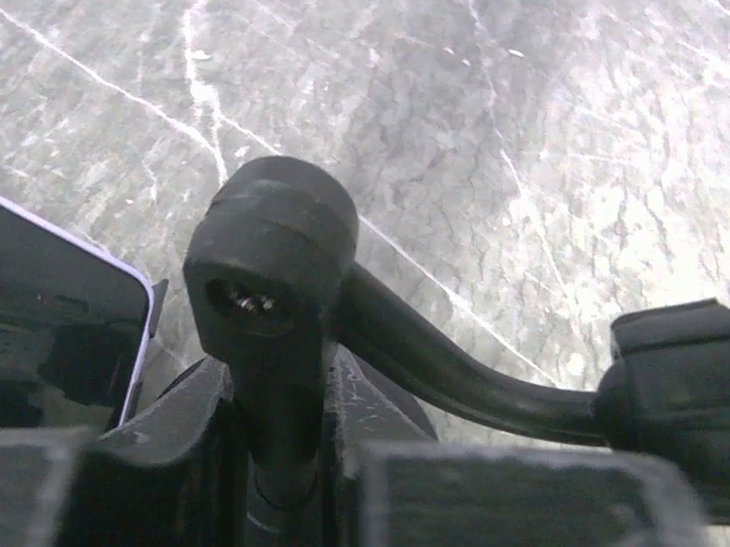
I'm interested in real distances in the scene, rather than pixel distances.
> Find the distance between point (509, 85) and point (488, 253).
It comes to 5 in.
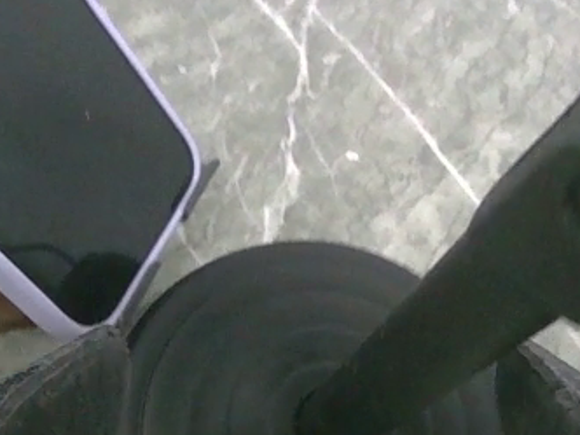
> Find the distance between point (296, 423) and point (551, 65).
It comes to 9 in.
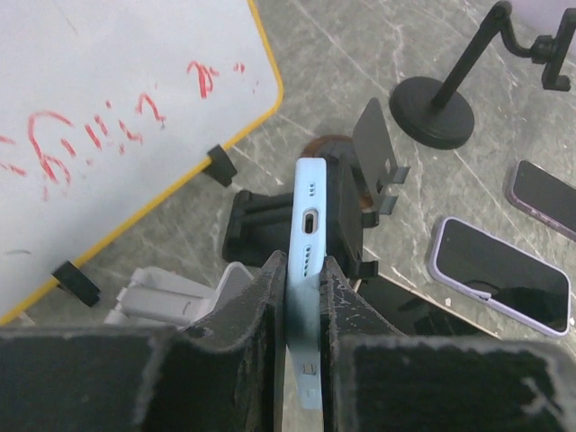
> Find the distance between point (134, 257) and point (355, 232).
It comes to 7 in.
